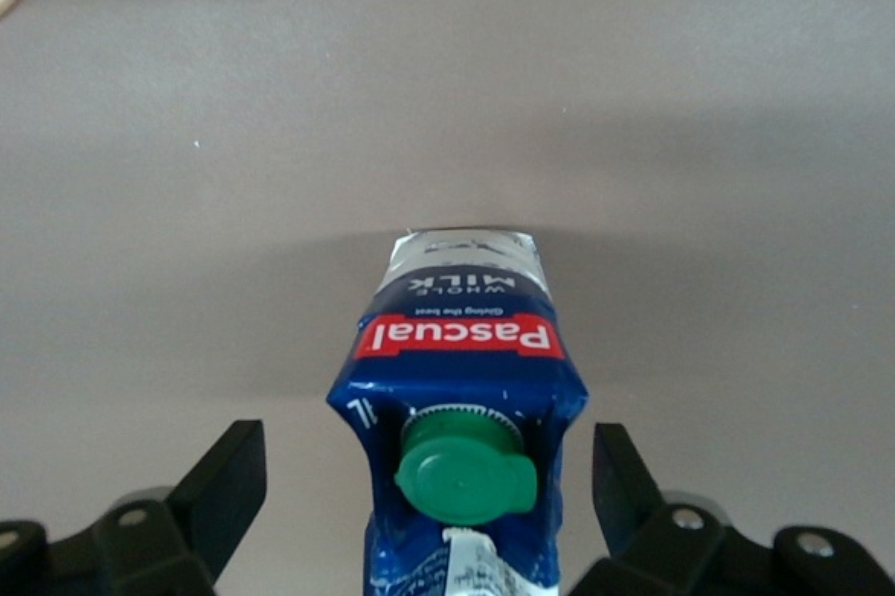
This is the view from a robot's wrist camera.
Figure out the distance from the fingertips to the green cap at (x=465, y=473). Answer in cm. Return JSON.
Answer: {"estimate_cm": 2.7}
